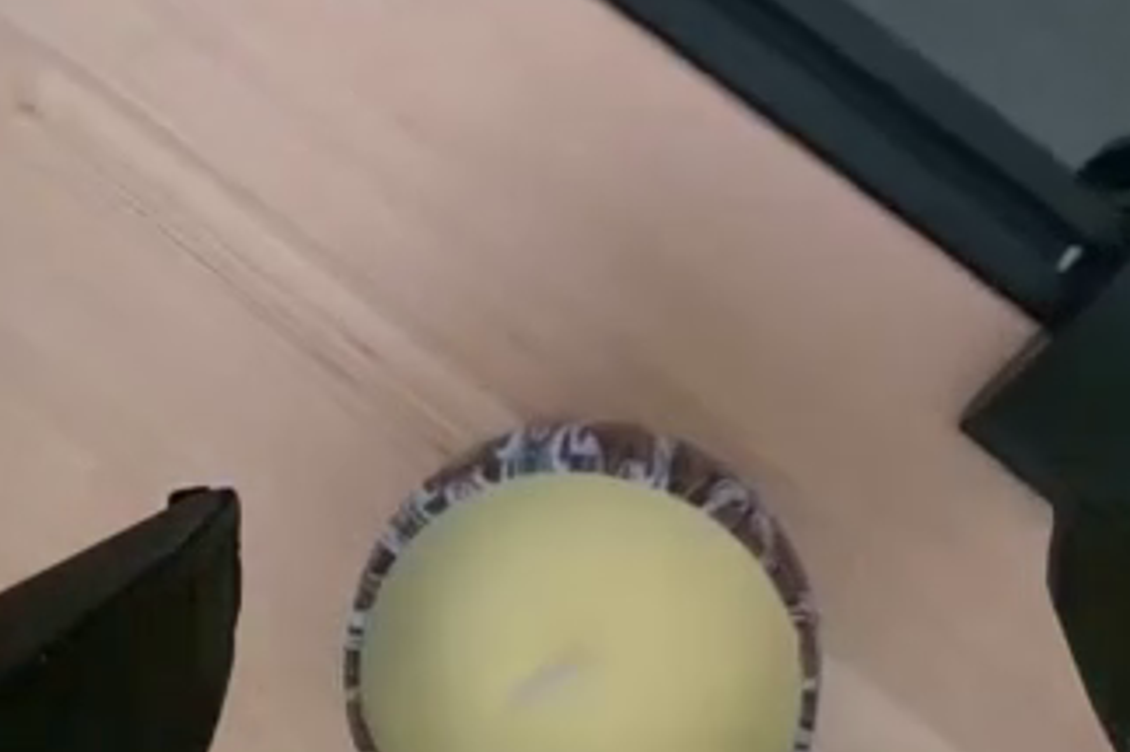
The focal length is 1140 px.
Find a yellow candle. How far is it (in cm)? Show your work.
Position in the image: (578, 683)
Opposite edges: (344, 668), (816, 668)
Apparent span = 816 - 344 = 472 px
Actual span ≈ 6.0 cm
Distance from the camera = focal length × actual span / apparent span = 1140 × 6.0 / 472 = 14.5 cm
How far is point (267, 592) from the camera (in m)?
0.182
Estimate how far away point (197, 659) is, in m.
0.094
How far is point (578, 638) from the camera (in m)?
0.147
